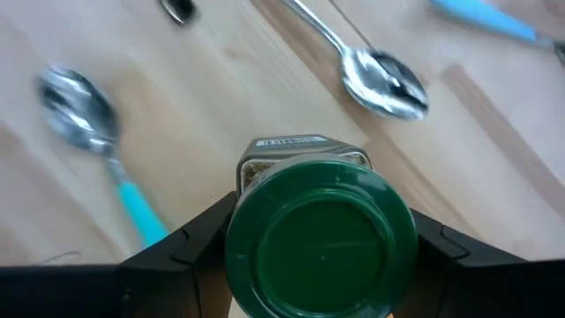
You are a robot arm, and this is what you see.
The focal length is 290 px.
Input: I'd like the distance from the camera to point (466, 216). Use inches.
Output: 8.1 in
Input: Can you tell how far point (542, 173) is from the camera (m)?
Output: 0.210 m
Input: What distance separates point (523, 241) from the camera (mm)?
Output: 208 mm
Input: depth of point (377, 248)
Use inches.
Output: 2.7 in
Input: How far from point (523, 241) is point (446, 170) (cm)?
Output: 7.9 cm
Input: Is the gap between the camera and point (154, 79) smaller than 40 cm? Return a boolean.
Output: True
